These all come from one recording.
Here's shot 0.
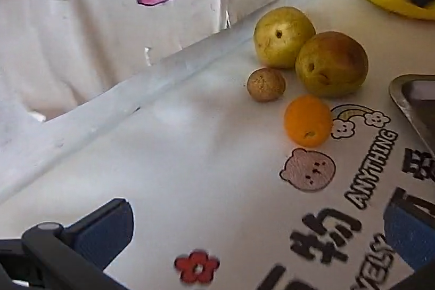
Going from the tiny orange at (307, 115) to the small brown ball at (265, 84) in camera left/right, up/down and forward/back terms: 2.6 cm to the left, 2.2 cm up and 4.6 cm forward.
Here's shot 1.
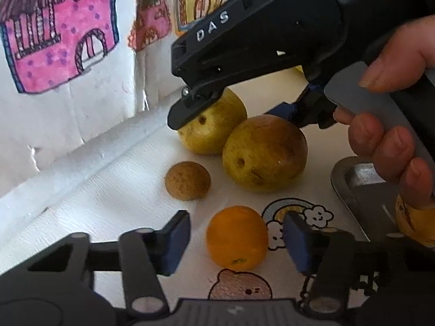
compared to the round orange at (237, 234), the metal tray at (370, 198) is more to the right in this shot.
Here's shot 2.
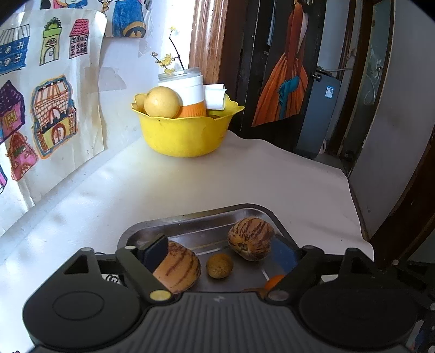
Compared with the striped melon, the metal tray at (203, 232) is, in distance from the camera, farther.
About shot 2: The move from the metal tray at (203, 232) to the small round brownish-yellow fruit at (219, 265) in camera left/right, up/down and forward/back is 2.1 cm to the right, 2.3 cm down and 5.5 cm back.
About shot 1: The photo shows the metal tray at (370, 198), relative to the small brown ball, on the right.
